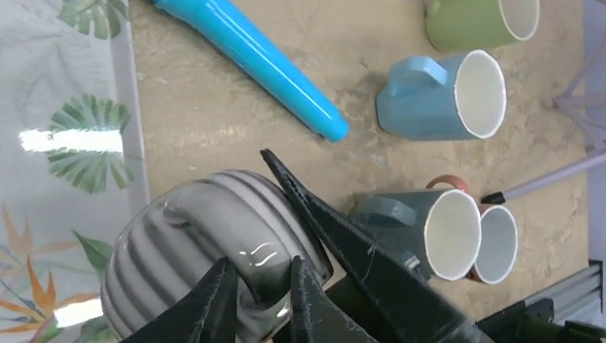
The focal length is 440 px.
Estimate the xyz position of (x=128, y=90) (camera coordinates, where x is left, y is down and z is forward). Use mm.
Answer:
(130, -60, 326)

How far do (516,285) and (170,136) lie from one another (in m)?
0.572

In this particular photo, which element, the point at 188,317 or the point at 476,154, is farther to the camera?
the point at 476,154

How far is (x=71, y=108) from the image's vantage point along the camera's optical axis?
12.18 inches

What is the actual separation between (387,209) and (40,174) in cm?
26.5

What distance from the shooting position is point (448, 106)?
40.6 cm

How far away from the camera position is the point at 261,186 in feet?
0.622

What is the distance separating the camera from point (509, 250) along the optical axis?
0.475 metres

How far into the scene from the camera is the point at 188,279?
16.1 cm

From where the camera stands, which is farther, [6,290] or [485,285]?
[485,285]

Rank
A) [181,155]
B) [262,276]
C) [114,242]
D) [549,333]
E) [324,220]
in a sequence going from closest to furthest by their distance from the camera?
1. [262,276]
2. [324,220]
3. [114,242]
4. [181,155]
5. [549,333]

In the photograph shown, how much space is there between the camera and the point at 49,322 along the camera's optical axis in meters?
0.299

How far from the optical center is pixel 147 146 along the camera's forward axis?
34.6 centimetres

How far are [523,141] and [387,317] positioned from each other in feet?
2.033

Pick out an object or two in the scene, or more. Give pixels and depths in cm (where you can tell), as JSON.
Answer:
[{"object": "bare worktop", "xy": [234, 137], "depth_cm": 39.2}, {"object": "reddish mug", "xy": [490, 243]}, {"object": "blue microphone", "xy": [234, 34], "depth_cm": 35.6}, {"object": "ribbed grey mug", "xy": [193, 241], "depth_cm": 16.6}, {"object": "green mug", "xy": [482, 8], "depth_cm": 47.4}, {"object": "light blue mug", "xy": [446, 96], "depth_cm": 40.7}]

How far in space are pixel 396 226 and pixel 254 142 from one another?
149mm

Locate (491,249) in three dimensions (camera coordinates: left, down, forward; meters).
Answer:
(-0.204, 0.085, 0.484)

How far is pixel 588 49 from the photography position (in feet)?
2.648
